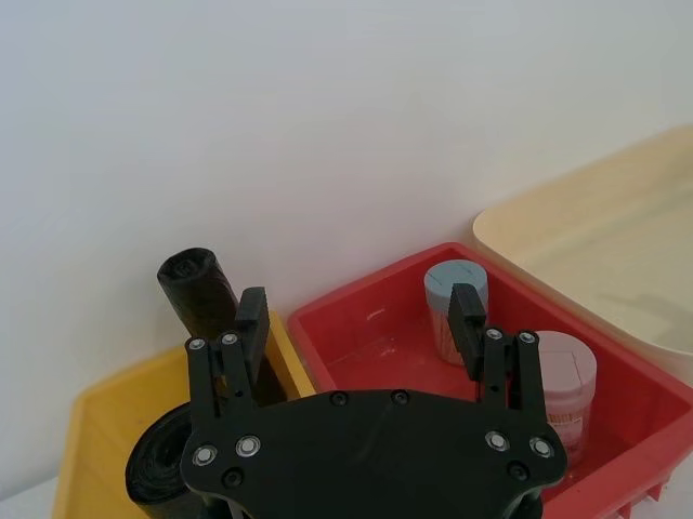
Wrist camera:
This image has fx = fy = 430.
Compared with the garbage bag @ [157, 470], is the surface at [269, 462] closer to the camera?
yep
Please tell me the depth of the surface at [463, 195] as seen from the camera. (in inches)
16.9 in.
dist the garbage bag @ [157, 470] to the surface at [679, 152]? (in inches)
Around 24.4 in, point to point.
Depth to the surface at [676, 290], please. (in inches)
The depth is 15.5 in.
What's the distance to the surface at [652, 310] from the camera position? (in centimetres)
That's 38.0 cm.
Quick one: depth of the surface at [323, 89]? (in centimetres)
Roughly 33.2 cm.
